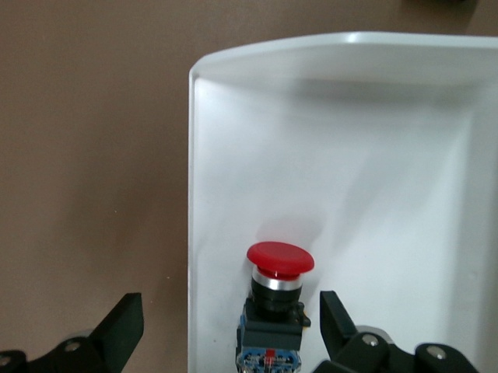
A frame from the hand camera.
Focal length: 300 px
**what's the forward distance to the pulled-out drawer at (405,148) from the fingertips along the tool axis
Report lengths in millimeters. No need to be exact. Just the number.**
36

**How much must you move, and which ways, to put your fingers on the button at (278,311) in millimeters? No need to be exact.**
right 27, then down 12, then forward 6

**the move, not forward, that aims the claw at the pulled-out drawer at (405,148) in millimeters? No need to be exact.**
right 110, then up 81

